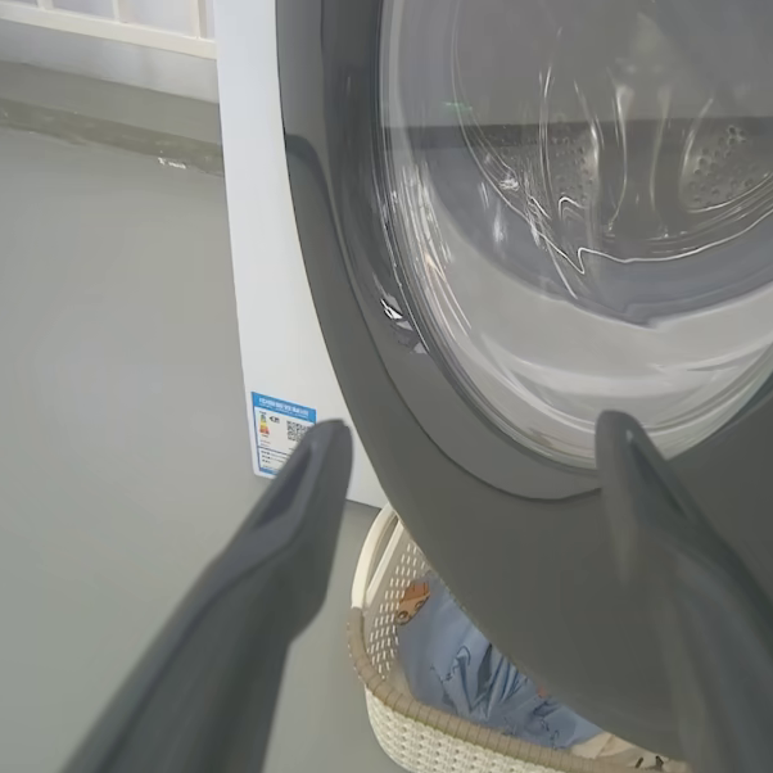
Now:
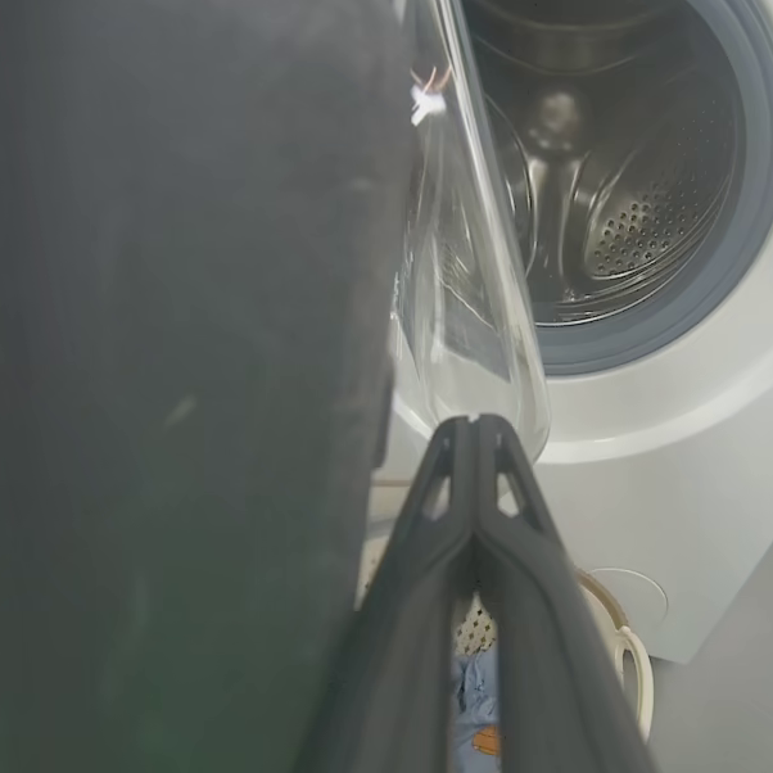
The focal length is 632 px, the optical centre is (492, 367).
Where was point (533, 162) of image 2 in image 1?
[619, 90]
